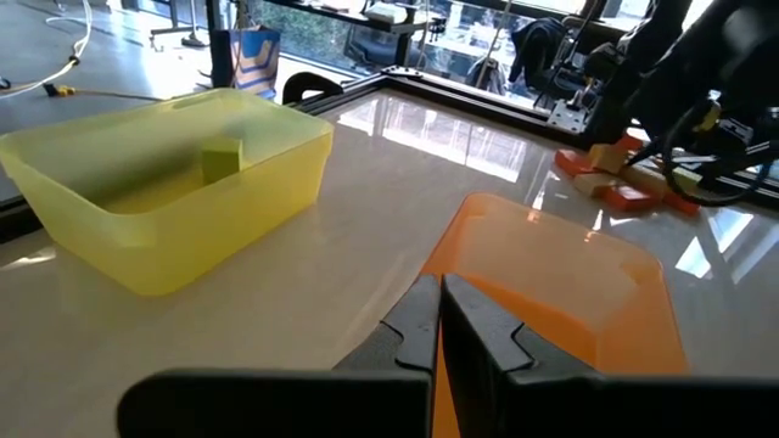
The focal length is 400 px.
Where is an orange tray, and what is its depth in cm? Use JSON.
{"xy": [569, 278], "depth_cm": 27.4}
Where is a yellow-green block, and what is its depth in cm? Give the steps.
Position in the image: (223, 147)
Edges: (203, 160), (242, 158)
Size in pixels = √((242 - 203)² + (160 - 158)²) = 39 px
Physical size ≈ 2.7 cm
Depth = focal length · physical size / size in pixels = 400 · 2.7 / 39 = 27.7 cm
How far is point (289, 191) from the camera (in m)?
0.308
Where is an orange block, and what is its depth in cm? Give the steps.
Position in the image: (572, 162)
Edges: (559, 151), (586, 173)
Size in pixels = √((586 - 559)² + (173 - 151)²) = 35 px
Physical size ≈ 4.7 cm
Depth = focal length · physical size / size in pixels = 400 · 4.7 / 35 = 53.7 cm
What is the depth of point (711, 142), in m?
0.397
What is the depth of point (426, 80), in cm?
69.7
